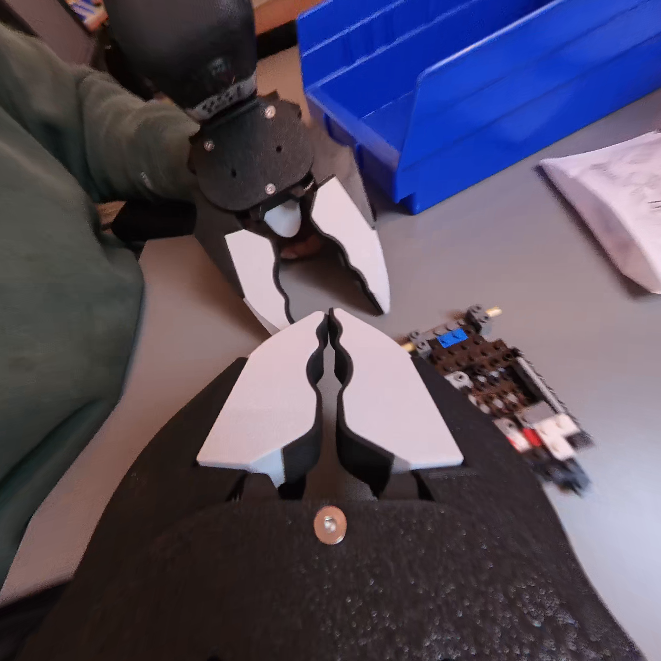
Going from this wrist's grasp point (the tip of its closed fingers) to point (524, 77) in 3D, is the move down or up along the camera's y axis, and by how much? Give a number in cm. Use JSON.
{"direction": "up", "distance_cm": 15.6}

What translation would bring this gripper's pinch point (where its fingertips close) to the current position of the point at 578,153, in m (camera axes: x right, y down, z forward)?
(0.201, -0.135, 0.080)

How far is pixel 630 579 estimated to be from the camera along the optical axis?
0.113 meters

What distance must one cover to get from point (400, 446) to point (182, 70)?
13.6cm

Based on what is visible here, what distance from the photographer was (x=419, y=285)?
0.675ft

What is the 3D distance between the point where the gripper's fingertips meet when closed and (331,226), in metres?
0.065

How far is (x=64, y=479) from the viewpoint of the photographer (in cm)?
20.6

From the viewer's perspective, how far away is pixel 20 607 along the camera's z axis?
0.157 m

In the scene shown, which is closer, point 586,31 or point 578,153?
point 586,31

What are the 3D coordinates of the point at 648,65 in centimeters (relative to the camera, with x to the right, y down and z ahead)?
(23.9, -19.9, 20.8)

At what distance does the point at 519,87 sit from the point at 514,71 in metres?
0.015

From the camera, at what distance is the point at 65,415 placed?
7.67 inches

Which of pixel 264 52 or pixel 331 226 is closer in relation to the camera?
pixel 331 226

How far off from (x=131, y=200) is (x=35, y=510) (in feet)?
1.072

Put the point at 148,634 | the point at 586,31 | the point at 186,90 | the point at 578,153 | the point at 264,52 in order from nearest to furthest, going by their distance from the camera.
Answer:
the point at 148,634
the point at 186,90
the point at 586,31
the point at 578,153
the point at 264,52

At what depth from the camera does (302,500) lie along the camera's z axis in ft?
0.520

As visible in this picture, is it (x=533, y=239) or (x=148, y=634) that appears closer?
(x=148, y=634)

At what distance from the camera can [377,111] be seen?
339 millimetres

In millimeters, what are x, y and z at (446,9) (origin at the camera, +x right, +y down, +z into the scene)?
(123, -340, 294)

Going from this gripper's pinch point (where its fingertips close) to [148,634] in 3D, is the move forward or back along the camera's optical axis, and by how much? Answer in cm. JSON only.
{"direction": "back", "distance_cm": 10.6}

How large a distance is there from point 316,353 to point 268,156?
133 millimetres

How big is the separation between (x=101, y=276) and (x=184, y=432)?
241mm

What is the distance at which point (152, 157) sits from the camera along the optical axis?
27.4 centimetres

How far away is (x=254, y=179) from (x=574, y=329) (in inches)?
8.23

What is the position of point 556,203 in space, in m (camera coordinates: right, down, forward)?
(0.169, -0.095, 0.208)

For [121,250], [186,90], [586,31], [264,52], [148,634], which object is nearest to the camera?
[148,634]

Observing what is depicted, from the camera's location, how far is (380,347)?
0.101 metres
